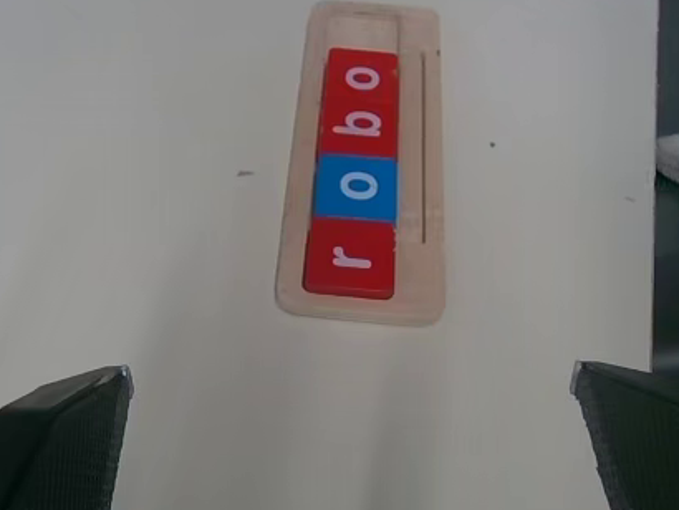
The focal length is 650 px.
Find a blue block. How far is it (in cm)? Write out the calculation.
Position in the image: (353, 186)
Edges: (317, 184), (396, 192)
Apparent span = √((396 - 317)² + (192 - 184)²) = 79 px
Actual span ≈ 3.2 cm
Depth = focal length × actual span / apparent span = 650 × 3.2 / 79 = 26.3 cm
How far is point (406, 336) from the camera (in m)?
0.240
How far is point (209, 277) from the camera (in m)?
0.250
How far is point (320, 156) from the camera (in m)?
0.267
